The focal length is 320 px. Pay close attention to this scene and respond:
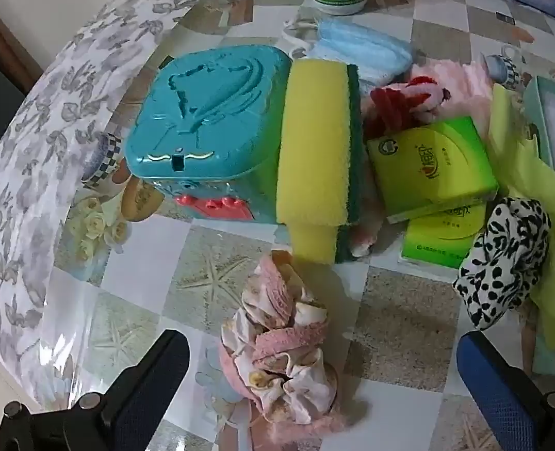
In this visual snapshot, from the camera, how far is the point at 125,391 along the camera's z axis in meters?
0.070

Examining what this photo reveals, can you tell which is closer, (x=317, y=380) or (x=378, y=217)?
(x=317, y=380)

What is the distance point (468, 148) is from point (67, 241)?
298mm

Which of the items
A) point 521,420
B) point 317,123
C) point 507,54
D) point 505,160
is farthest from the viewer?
point 507,54

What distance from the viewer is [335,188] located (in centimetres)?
10.5

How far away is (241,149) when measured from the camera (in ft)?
0.414

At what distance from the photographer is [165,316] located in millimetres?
199

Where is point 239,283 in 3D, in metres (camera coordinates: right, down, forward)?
(-0.024, 0.036, 0.197)

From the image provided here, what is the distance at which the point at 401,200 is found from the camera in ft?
0.503

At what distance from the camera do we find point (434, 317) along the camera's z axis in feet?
0.541

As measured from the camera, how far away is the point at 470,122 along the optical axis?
0.478ft

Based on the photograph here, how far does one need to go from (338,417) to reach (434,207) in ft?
0.404

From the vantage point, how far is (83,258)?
224 millimetres

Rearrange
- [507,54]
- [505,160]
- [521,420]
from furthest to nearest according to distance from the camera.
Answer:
[507,54]
[505,160]
[521,420]

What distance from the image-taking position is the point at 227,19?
0.302 meters

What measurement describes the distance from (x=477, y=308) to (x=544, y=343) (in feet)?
0.279

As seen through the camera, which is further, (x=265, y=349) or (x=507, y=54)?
(x=507, y=54)

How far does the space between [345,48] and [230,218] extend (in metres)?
0.171

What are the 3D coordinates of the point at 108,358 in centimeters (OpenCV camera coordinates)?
(-12.8, 9.5, 19.5)

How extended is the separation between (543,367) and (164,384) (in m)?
0.197

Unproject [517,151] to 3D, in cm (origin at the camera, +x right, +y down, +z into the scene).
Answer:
(17.0, -5.7, 17.6)

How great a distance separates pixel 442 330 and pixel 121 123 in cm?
30.2

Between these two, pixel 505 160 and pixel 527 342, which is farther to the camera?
pixel 505 160
